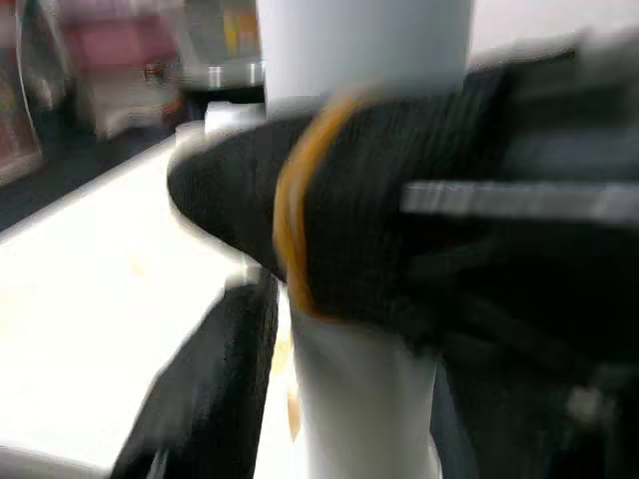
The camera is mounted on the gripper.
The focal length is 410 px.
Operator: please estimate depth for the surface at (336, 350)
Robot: ~3.4 inches.
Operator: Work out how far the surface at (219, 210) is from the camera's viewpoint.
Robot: ~2.8 inches.
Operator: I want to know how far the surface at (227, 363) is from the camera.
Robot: ~2.7 inches.
